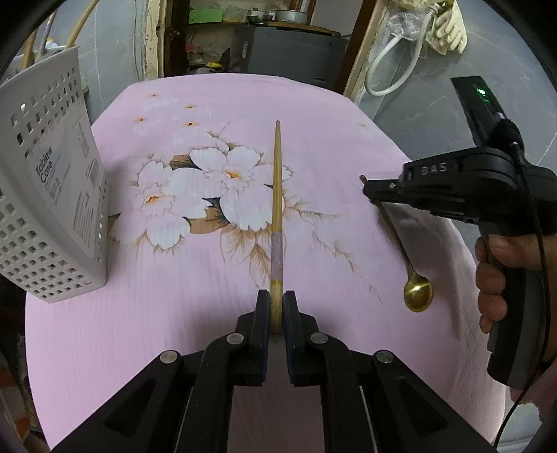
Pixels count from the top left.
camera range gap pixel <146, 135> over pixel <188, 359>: 0.115 metres.
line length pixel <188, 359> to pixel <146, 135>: 0.229 metres.
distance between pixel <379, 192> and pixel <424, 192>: 0.040 metres.
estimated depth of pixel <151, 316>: 0.106 metres.
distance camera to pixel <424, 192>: 0.135 metres.
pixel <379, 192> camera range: 0.164 metres.
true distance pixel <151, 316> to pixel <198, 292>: 0.033 metres.
